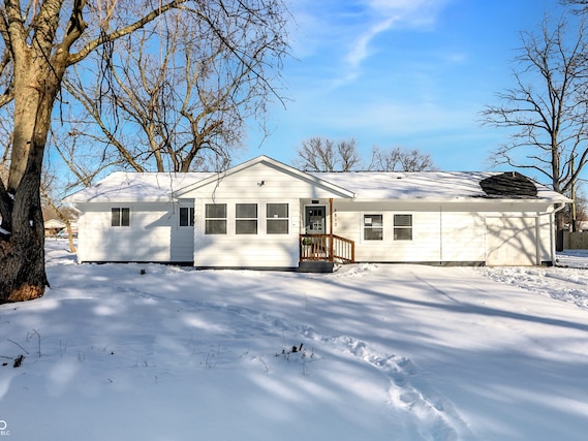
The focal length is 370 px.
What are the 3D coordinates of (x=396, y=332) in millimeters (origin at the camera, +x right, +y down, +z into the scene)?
(1438, 1565, 5171)

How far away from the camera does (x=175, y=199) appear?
1376 cm

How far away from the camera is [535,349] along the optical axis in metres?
4.36

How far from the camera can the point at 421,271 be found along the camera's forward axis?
12.1m

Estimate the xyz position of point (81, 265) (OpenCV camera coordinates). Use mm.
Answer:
(-7458, 1597, 13344)

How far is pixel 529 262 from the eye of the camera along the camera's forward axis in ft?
47.8

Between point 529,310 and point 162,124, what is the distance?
21.5 ft

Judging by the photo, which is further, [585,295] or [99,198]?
[99,198]

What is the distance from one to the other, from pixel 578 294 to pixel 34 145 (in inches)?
442

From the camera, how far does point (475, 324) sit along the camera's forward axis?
17.9ft

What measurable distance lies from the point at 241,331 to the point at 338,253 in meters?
8.95

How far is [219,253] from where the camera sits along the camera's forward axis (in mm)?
12683

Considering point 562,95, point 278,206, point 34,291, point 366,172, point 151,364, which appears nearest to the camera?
point 151,364

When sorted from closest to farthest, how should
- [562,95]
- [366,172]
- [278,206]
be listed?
[278,206]
[366,172]
[562,95]

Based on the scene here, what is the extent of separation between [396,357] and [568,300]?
216 inches

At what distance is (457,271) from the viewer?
12405 mm

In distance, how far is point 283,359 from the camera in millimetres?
4026

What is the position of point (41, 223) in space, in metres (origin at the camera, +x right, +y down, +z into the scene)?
(-4.64, 0.06, 7.03)

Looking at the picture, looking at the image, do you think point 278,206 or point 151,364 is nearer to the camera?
point 151,364

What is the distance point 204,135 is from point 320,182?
432 centimetres

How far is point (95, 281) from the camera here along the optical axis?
9630mm

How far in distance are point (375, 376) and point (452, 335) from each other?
1933 mm
